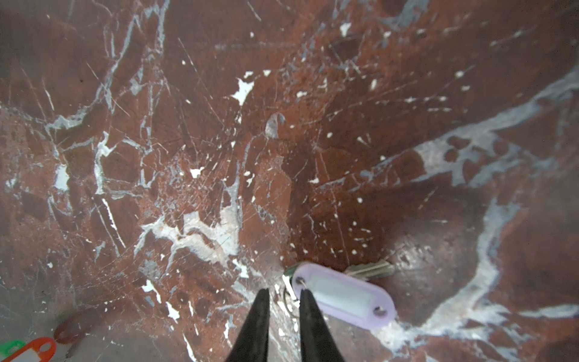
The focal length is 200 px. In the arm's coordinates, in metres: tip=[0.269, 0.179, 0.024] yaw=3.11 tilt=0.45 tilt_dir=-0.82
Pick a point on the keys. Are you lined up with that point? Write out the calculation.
Keys: pixel (342, 295)
Spot straight below the gripper: (289, 277)
Gap right in the picture ≈ 0.028 m
Gap up in the picture ≈ 0.000 m
Picture right, in the arm's axes = (cos(yaw), sin(yaw)) = (cos(3.11), sin(3.11)) = (-1.000, 0.032)
Picture up, in the arm's axes = (-sin(yaw), cos(yaw)) = (-0.032, -1.000)
Move = gap right × picture right + gap up × picture up = 0.028 × (-1.000, 0.032) + 0.000 × (-0.032, -1.000) = (-0.028, 0.001) m
New position = tip + move = (0.269, 0.179) + (-0.028, 0.001) = (0.241, 0.180) m
Length of the move = √((-0.028)² + 0.001²) = 0.028 m
Lined up (within 0.02 m)? 0.028 ≥ 0.02, so no
